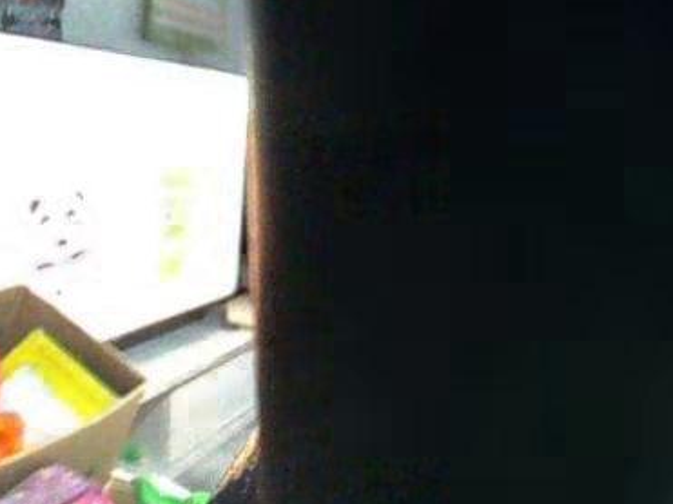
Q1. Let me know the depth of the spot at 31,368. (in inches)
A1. 38.5 in, roughly.

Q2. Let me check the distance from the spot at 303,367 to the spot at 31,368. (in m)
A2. That's roughly 1.016 m.

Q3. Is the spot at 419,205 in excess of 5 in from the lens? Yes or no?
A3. no

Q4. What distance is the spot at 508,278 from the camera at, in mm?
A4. That's 55 mm.

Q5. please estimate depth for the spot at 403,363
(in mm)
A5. 57 mm from the camera.

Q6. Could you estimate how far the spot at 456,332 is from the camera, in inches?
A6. Approximately 2.2 in.

